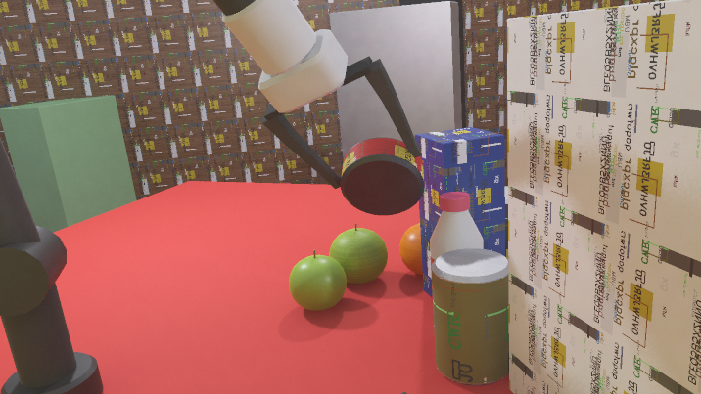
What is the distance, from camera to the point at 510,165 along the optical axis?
1.421ft

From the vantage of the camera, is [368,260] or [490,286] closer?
[490,286]

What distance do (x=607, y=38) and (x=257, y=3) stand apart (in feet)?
0.82

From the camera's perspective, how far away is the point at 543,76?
37.5 centimetres

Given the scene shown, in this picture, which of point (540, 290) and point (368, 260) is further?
point (368, 260)

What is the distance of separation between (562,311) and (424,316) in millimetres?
261

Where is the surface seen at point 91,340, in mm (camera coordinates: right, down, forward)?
(-302, 169, 662)

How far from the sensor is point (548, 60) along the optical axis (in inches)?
14.45

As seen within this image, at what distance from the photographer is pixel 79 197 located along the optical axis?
269.9cm

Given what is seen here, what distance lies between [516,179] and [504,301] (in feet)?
0.40

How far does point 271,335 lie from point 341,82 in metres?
0.31

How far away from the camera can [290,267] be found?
824 mm

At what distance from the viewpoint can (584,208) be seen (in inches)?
13.96

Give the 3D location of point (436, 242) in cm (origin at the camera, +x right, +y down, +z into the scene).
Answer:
(8.7, 4.7, 55.5)

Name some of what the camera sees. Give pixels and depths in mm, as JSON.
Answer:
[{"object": "can", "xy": [382, 177], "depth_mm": 547}]

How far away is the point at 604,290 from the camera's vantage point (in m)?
0.35

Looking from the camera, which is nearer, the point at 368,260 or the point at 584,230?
the point at 584,230

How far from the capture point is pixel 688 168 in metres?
0.27
